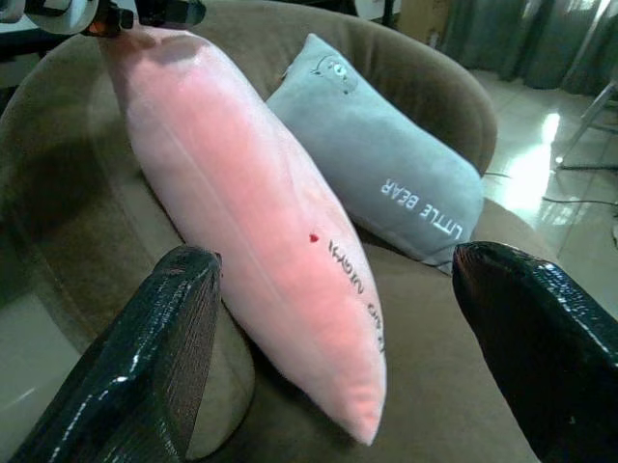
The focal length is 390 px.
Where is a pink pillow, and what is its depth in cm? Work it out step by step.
Pixel: (241, 190)
Opposite edges: (138, 29), (382, 407)
Apparent size = √((382 − 138)² + (407 − 29)²) = 450 px
Physical size ≈ 39.6 cm
Depth = focal length × physical size / apparent size = 390 × 39.6 / 450 = 34.3 cm
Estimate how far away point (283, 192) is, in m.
0.35
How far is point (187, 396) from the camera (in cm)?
7.1
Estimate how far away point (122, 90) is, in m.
0.33
